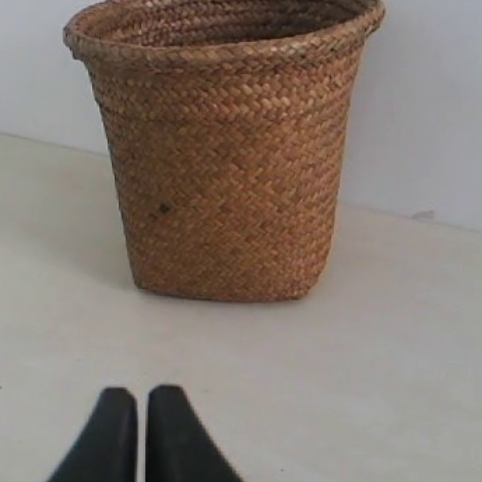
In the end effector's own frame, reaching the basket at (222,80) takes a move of 58 mm to the right, 18 mm up and 391 mm forward.
